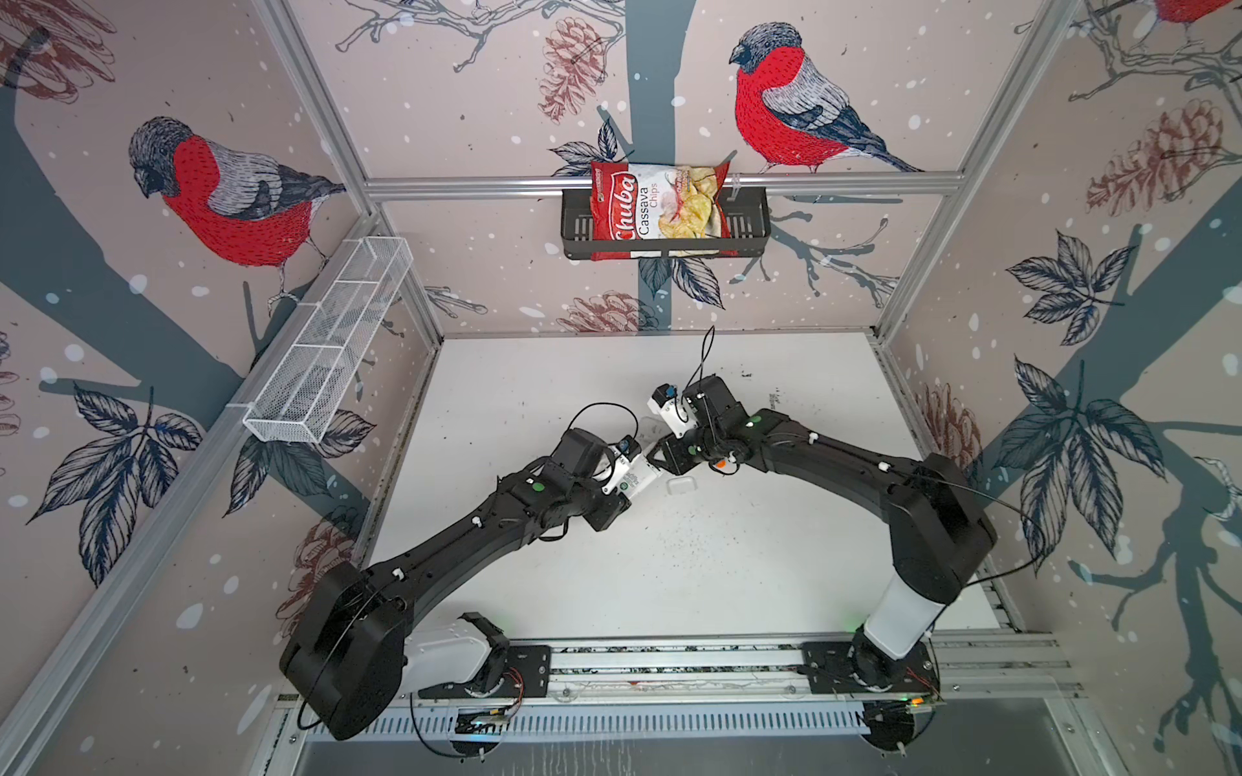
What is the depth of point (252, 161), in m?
0.71
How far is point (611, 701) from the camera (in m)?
0.72
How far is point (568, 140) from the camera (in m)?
0.92
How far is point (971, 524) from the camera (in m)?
0.48
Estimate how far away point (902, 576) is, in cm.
50.6
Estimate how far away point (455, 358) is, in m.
1.23
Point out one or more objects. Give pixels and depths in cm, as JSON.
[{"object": "aluminium mounting rail", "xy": [1013, 666], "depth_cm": 75.3}, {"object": "red cassava chips bag", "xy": [631, 202], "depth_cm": 88.5}, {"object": "black wire basket", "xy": [750, 220], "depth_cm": 96.0}]
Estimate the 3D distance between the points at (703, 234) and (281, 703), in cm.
104.3
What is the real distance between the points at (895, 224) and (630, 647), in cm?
101.1
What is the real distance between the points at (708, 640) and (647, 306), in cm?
76.8
